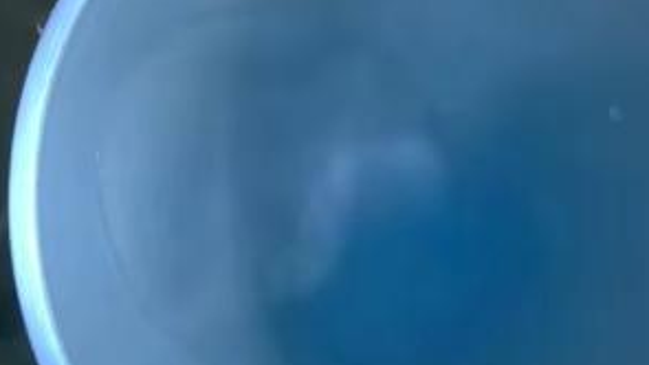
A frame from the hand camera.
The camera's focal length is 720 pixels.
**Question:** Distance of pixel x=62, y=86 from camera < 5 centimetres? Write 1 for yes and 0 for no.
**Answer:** 0

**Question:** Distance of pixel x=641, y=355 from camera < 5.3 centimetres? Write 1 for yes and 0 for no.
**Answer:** 0

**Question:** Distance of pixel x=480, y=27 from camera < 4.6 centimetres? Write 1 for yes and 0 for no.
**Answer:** 0

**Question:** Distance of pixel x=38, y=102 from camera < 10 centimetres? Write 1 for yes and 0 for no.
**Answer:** 1

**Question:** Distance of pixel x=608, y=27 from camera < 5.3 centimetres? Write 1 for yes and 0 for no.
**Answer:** 0

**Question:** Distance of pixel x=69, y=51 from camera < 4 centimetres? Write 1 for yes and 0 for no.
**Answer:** 0

